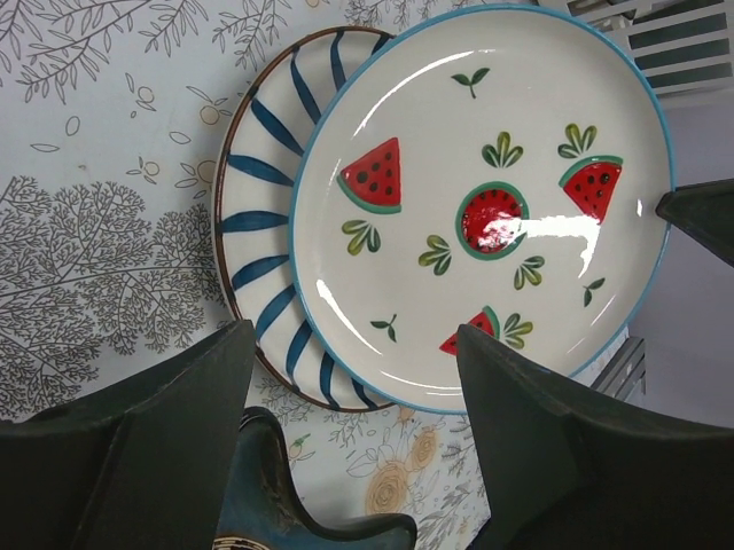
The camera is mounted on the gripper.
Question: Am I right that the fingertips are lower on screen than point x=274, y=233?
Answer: Yes.

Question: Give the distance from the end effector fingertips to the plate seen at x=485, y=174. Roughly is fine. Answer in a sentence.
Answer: The plate seen at x=485, y=174 lies roughly 12 centimetres from the fingertips.

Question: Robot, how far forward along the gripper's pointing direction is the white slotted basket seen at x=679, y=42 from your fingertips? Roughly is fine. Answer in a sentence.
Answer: Moving straight along its axis, the tool tip reaches the level of the white slotted basket seen at x=679, y=42 after 28 centimetres.

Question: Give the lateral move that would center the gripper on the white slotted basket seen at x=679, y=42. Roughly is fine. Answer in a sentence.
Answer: The off-center distance of the white slotted basket seen at x=679, y=42 from the gripper centerline is 25 centimetres to the right.

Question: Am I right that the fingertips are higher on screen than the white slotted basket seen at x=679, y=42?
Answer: No.

